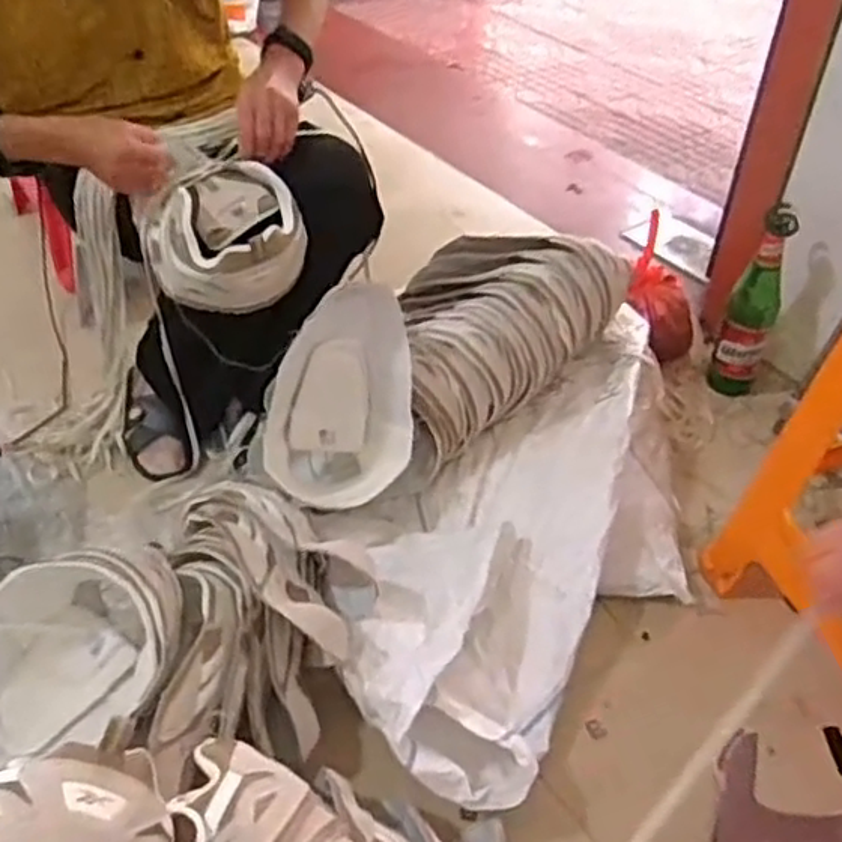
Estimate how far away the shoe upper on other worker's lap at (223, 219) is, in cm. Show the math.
Edge pixels: (139, 236), (308, 237)
Real size ≈ 18.3 cm
Size in the image = √((308 − 139)² + (237 − 236)²) = 169 px
Focal length ≈ 890 px
Distance from the camera = focal length × real size ÷ size in the image = 890 × 18.3 ÷ 169 = 96.4 cm
